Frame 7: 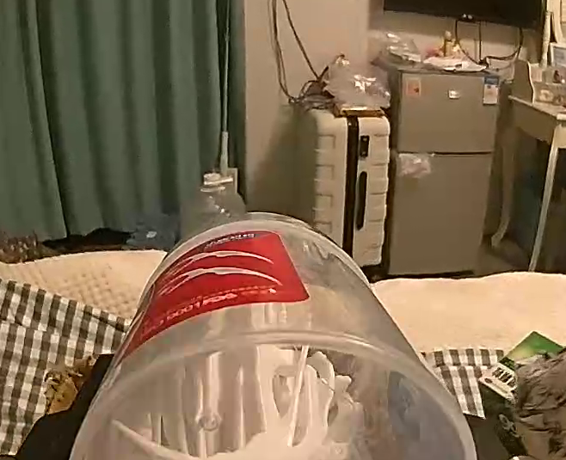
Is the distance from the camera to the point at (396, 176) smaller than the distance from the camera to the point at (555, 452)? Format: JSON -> {"value": false}
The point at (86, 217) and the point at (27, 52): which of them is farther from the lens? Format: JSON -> {"value": "point at (86, 217)"}
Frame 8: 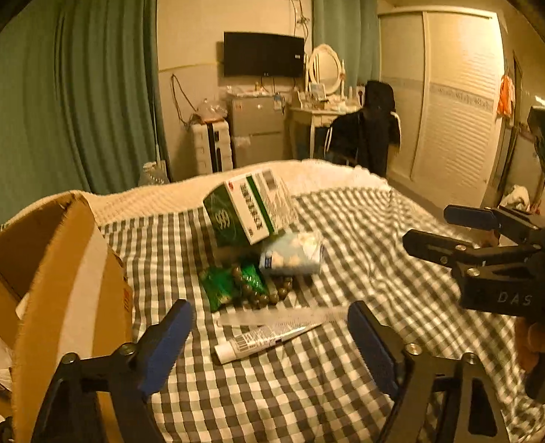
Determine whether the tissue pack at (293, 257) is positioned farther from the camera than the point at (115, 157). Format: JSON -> {"value": false}
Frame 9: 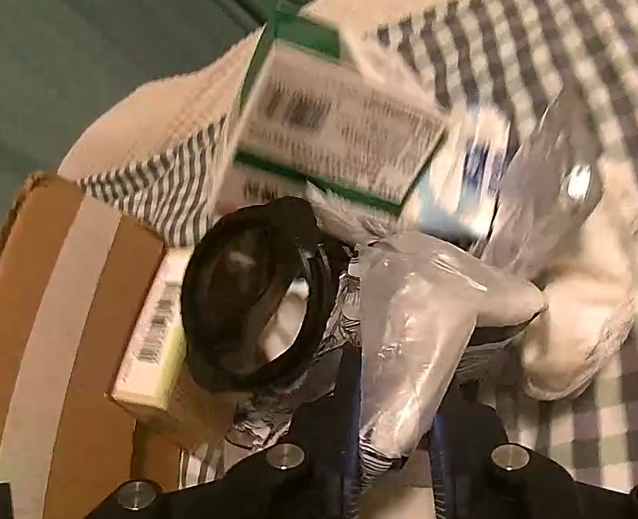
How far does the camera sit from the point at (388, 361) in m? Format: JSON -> {"value_m": 0.10}
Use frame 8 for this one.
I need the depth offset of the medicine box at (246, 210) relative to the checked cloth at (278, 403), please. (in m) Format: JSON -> {"value_m": 0.10}
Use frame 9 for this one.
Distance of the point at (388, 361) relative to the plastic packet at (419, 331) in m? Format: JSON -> {"value_m": 0.01}
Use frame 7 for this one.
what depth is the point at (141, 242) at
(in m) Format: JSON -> {"value_m": 1.87}
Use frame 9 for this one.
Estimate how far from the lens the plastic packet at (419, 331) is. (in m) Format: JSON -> {"value_m": 0.11}
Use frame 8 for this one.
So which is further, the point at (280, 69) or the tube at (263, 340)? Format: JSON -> {"value": "point at (280, 69)"}
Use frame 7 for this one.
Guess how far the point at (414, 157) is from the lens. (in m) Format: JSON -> {"value_m": 1.84}
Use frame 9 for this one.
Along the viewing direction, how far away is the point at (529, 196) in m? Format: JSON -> {"value_m": 0.14}
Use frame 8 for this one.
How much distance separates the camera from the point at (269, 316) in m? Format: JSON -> {"value_m": 0.24}
